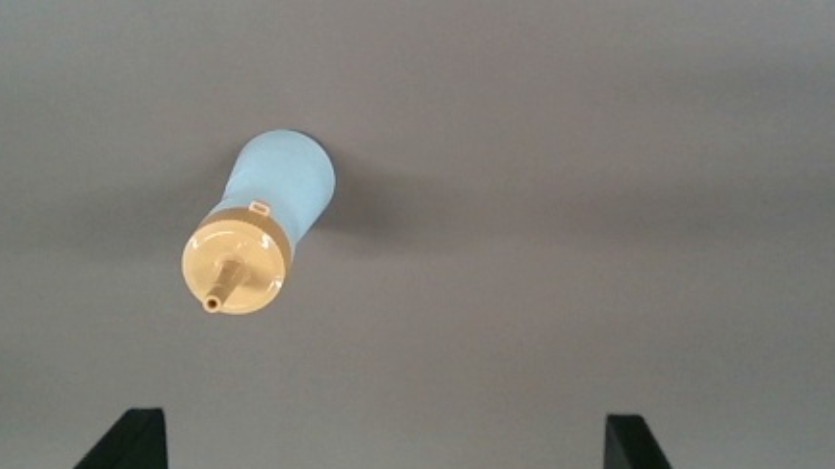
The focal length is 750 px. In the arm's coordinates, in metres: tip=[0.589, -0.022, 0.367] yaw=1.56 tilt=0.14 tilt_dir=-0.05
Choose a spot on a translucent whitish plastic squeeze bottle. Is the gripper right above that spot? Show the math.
Translucent whitish plastic squeeze bottle: at (278, 188)
Where the gripper would land: (422, 107)
Error right in the image ≈ -0.082 m
Error up in the image ≈ -0.027 m
Image right, in the arm's axes = (cos(yaw), sin(yaw)) = (cos(1.56), sin(1.56)) = (0.011, 1.000)
Image up, in the arm's axes = (-sin(yaw), cos(yaw)) = (-1.000, 0.011)
Move = error right × image right + error up × image up = -0.082 × (0.011, 1.000) + (-0.027) × (-1.000, 0.011) = (0.026, -0.082) m
Goal = tip + move = (0.589, -0.022) + (0.026, -0.082) = (0.615, -0.104) m
Distance to move = √(0.026² + (-0.082)²) = 0.086 m
Lined up (within 0.02 m)? 0.086 ≥ 0.02, so no
